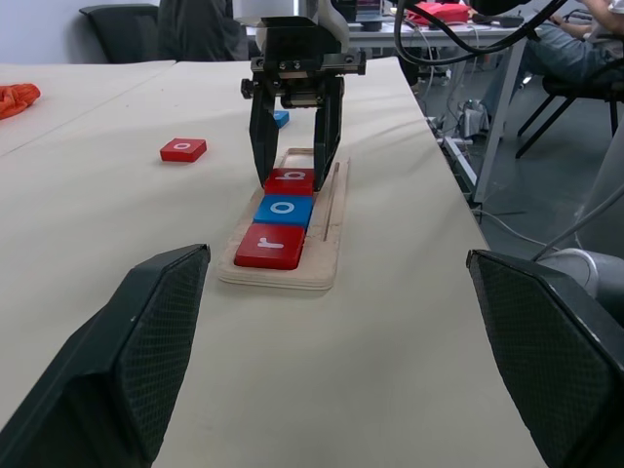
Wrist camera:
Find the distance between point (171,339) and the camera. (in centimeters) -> 7.5 cm.
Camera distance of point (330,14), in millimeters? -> 233 mm.
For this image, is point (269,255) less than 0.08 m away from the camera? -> No.
